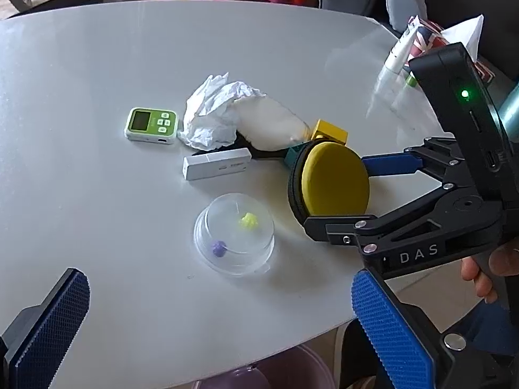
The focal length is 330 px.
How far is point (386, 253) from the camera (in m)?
0.144
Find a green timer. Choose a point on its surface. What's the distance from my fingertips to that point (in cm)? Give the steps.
Where the fingertips would meet: at (221, 269), depth ≈ 13.1 cm
Green timer: at (151, 125), depth ≈ 28.9 cm
Forward = object depth − fingertip depth = 28.9 − 13.1 = 15.8 cm
Right of the fingertips ≈ -6.4 cm
Down from the fingertips ≈ -8.9 cm
Distance = √(forward² + right² + down²) = √(15.8² + (-6.4)² + (-8.9)²) = 19.2 cm
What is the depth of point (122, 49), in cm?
37.5
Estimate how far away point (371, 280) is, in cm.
9.7
